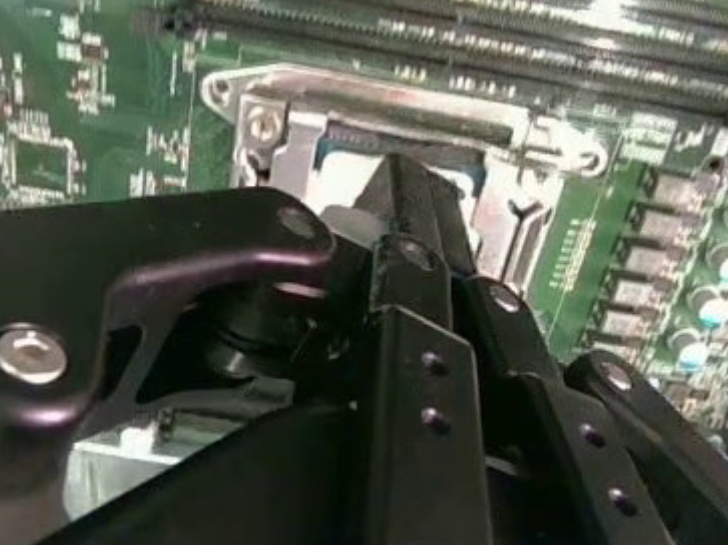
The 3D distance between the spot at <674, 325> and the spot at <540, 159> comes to 6.9 cm.
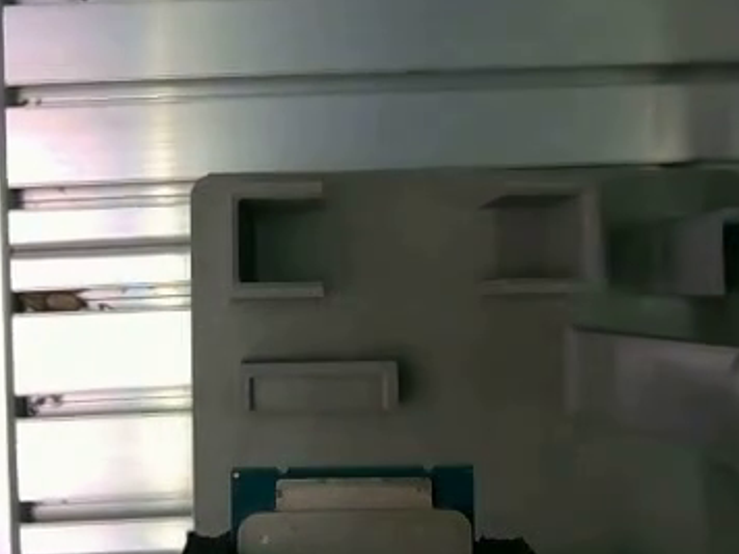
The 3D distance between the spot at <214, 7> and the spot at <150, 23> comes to 2.6 cm.
